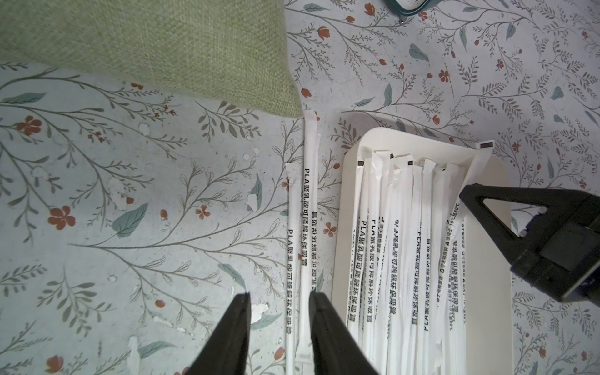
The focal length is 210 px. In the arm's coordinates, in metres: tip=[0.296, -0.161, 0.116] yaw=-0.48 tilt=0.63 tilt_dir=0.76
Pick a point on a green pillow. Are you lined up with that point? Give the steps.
Green pillow: at (209, 48)
Going straight down, the gripper lands at: (260, 257)
Offset right in the image ≈ -0.039 m
Offset up in the image ≈ 0.124 m
Image right, in the arm's axes = (cos(yaw), sin(yaw)) = (cos(-0.48), sin(-0.48)) = (0.887, -0.462)
Image up, in the arm's axes = (-sin(yaw), cos(yaw)) = (0.462, 0.887)
Move = offset right × image right + offset up × image up = -0.039 × (0.887, -0.462) + 0.124 × (0.462, 0.887) = (0.023, 0.128) m
Goal = tip + move = (0.296, -0.161) + (0.023, 0.128) = (0.319, -0.033) m
Distance to move = √(0.023² + 0.128²) = 0.130 m
Lined up (within 0.02 m)? 0.130 ≥ 0.02, so no
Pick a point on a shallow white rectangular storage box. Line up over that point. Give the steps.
Shallow white rectangular storage box: at (488, 300)
Going straight down, the gripper lands at: (260, 257)
Offset right in the image ≈ 0.245 m
Offset up in the image ≈ -0.051 m
Image right, in the arm's axes = (cos(yaw), sin(yaw)) = (cos(-0.48), sin(-0.48)) = (0.887, -0.462)
Image up, in the arm's axes = (-sin(yaw), cos(yaw)) = (0.462, 0.887)
Move = offset right × image right + offset up × image up = 0.245 × (0.887, -0.462) + (-0.051) × (0.462, 0.887) = (0.194, -0.158) m
Goal = tip + move = (0.296, -0.161) + (0.194, -0.158) = (0.490, -0.319) m
Distance to move = √(0.194² + (-0.158)²) = 0.250 m
Lined up before the move (within 0.02 m)? 0.250 ≥ 0.02, so no
